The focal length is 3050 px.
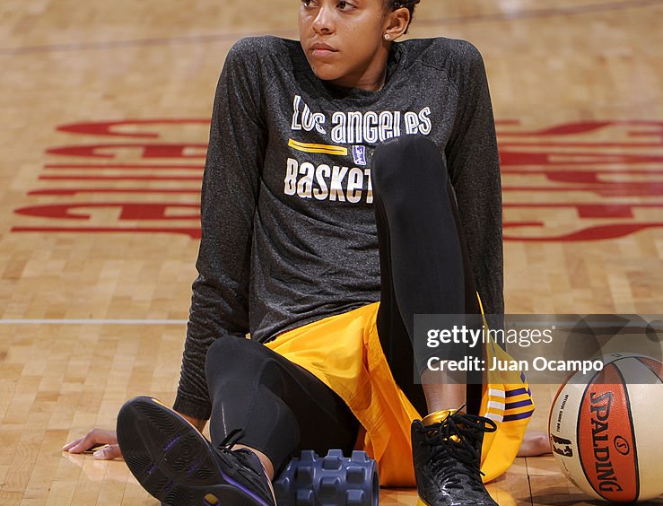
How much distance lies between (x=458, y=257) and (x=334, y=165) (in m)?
0.72

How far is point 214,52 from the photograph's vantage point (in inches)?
598

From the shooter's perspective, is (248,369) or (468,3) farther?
(468,3)

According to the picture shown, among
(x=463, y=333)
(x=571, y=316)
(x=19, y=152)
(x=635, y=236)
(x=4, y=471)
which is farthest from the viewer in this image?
(x=19, y=152)

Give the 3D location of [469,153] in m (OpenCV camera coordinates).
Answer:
(0.26, -0.19, 5.81)

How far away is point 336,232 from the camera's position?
18.6 feet

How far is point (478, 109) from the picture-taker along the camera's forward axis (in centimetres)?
582

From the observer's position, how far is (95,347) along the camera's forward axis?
766cm

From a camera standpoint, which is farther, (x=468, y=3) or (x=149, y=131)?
(x=468, y=3)

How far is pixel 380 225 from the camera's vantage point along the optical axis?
5164 mm

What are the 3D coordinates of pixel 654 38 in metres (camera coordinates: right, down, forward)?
(1.68, -1.12, 15.85)

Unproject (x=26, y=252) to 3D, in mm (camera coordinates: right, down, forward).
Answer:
(-935, -1, 9342)

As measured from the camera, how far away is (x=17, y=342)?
771 cm

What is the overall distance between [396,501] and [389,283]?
21.5 inches

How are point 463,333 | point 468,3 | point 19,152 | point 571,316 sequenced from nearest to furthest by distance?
point 463,333 → point 571,316 → point 19,152 → point 468,3

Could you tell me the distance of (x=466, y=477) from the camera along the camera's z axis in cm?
498

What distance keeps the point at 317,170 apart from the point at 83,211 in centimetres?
466

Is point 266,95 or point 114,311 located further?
point 114,311

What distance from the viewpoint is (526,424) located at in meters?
5.65

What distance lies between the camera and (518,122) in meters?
12.7

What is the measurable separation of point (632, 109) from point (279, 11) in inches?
173

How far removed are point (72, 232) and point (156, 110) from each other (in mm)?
3262

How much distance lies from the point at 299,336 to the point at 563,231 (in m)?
4.50
